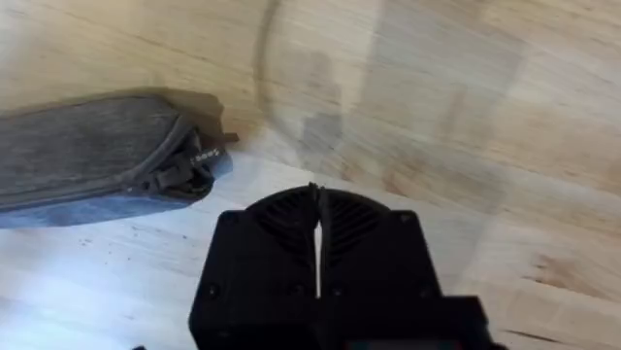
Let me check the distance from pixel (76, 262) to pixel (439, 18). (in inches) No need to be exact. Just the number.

15

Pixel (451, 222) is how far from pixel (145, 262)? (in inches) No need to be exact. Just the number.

11

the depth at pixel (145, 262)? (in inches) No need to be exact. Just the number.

13

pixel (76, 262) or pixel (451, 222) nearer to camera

pixel (451, 222)

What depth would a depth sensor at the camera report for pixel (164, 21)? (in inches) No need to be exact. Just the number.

9

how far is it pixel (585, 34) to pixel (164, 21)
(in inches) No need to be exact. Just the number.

11

